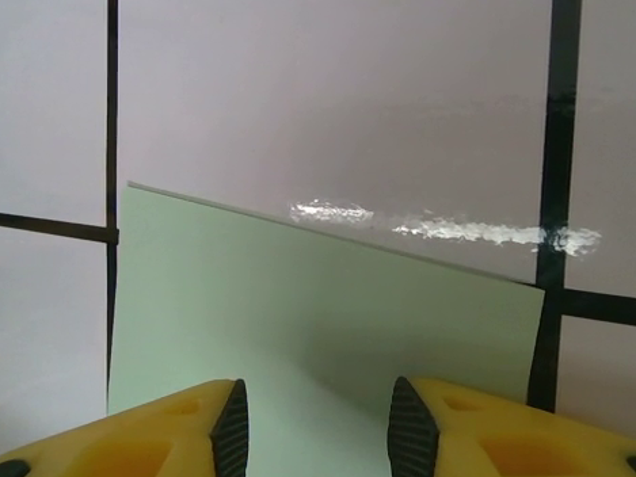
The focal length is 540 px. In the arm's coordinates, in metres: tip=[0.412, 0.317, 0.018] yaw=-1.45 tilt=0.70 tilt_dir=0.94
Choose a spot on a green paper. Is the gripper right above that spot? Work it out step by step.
Green paper: pixel (311, 316)
Spot straight below the gripper: (344, 392)
Gap right in the picture ≈ -0.006 m
Gap up in the picture ≈ 0.014 m
Picture right, in the arm's axes = (cos(yaw), sin(yaw)) = (cos(-1.45), sin(-1.45)) = (0.121, -0.993)
Picture up, in the arm's axes = (-sin(yaw), cos(yaw)) = (0.993, 0.121)
Move = gap right · picture right + gap up · picture up = -0.006 · (0.121, -0.993) + 0.014 · (0.993, 0.121) = (0.013, 0.008) m
New position = tip + move = (0.412, 0.317) + (0.013, 0.008) = (0.425, 0.325) m
Distance to move = √(0.013² + 0.008²) = 0.015 m
Lined up (within 0.02 m)? 0.015 < 0.02, so yes
